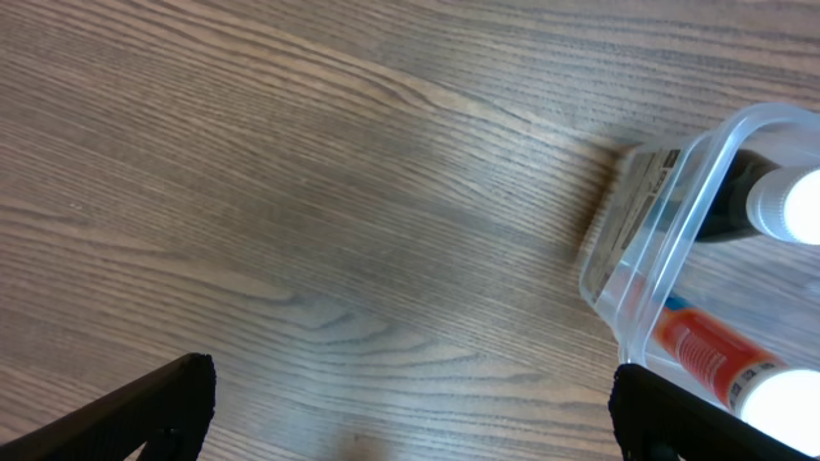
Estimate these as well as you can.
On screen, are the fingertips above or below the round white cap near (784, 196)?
below
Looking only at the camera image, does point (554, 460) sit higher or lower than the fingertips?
lower
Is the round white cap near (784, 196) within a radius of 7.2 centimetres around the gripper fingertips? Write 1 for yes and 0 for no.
0
